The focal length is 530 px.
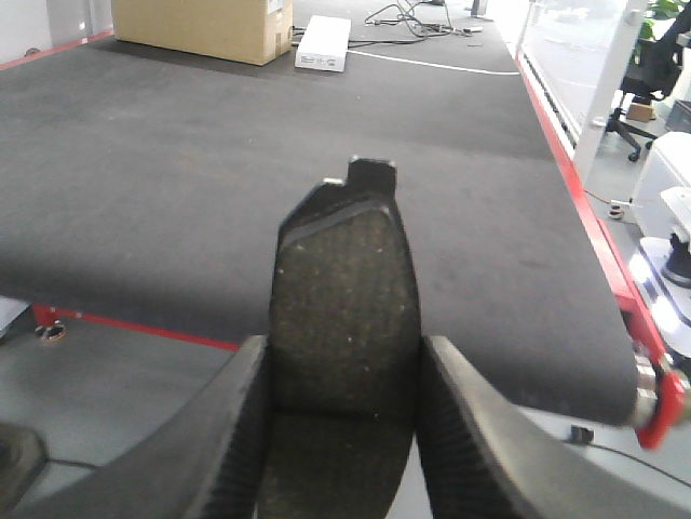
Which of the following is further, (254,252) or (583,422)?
(254,252)

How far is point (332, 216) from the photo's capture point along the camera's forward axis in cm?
12.2

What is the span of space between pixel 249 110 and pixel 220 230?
50.5 centimetres

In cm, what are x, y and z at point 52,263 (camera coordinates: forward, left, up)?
(65.5, 35.6, -2.6)

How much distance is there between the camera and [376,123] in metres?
1.171

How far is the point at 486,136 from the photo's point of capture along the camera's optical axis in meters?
1.168

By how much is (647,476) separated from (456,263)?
1.085 m

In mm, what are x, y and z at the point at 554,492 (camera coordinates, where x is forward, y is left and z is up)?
(67, -26, -31)

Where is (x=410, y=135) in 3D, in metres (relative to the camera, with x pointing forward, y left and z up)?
(1.133, -0.139, 0.226)

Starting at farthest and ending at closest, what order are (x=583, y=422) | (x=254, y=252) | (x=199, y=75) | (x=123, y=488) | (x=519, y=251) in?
(x=199, y=75)
(x=519, y=251)
(x=254, y=252)
(x=583, y=422)
(x=123, y=488)

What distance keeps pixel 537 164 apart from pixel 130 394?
1180mm

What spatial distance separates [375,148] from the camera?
1.046 metres

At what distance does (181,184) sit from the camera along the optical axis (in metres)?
0.837

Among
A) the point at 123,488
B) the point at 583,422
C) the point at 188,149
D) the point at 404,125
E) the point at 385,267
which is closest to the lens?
the point at 123,488

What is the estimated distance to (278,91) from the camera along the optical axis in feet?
4.276

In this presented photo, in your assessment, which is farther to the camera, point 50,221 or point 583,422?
point 50,221

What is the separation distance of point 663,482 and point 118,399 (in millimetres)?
1433

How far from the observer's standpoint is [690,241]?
1517 mm

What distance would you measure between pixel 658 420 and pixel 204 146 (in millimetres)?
796

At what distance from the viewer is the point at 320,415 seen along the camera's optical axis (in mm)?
122

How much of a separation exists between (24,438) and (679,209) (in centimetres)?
184.1

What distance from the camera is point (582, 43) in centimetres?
128.3
